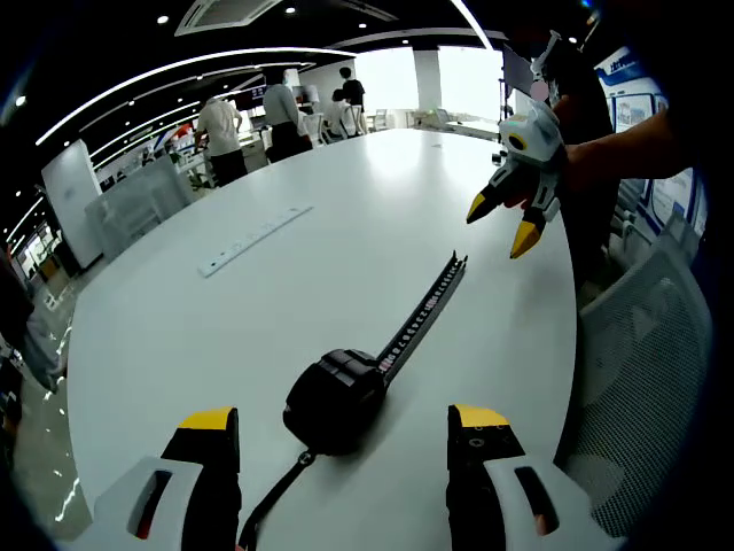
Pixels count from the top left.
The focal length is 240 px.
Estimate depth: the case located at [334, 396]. 15.0 cm
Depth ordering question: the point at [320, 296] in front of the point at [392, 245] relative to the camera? yes
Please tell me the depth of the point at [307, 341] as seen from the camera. 27.5 cm
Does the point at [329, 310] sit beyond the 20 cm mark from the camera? yes
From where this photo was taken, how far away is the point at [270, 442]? 19.2 cm
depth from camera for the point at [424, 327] 26.8 cm
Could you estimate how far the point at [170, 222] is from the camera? 71.3 cm
